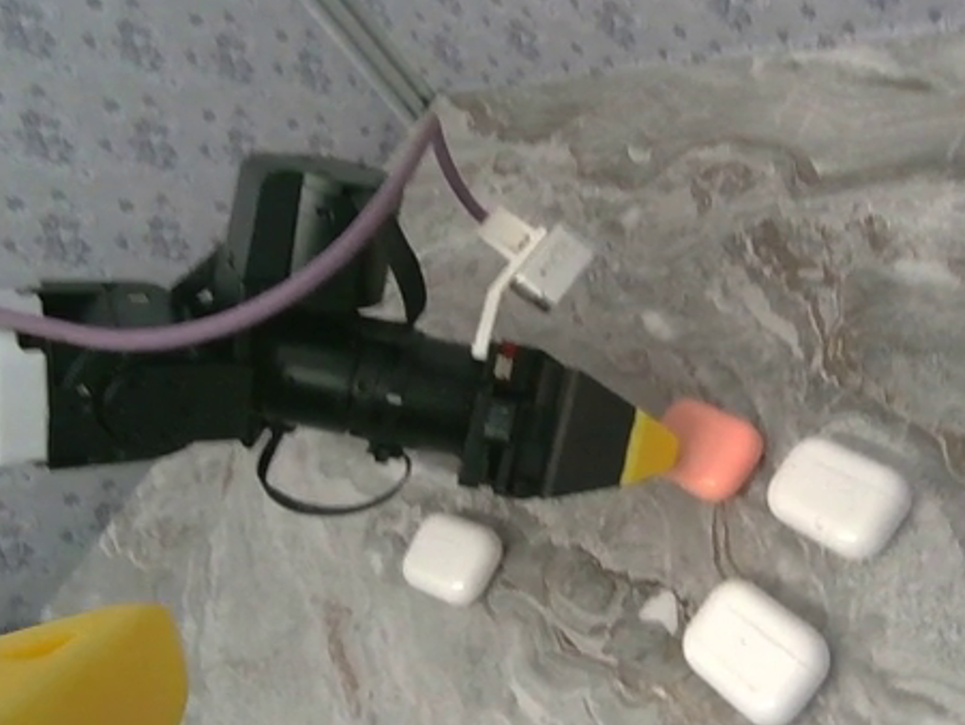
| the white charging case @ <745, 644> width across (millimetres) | 57 |
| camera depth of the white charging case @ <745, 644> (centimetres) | 34.3 |
